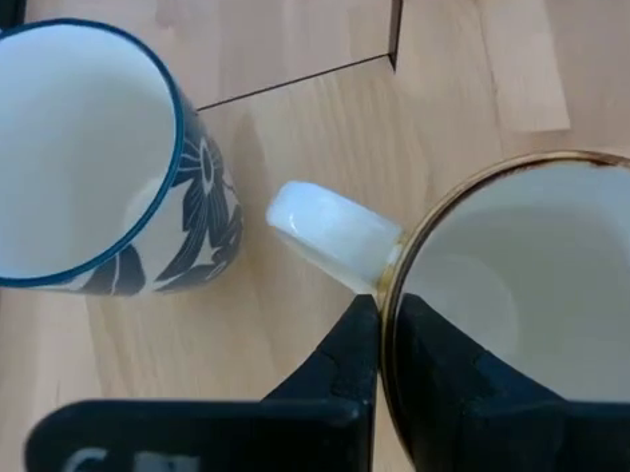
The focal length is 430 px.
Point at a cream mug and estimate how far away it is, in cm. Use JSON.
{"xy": [582, 298], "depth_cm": 12.9}
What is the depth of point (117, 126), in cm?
15.3
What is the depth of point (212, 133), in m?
0.245
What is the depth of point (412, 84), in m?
0.297
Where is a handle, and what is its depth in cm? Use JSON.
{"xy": [328, 238], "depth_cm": 11.4}
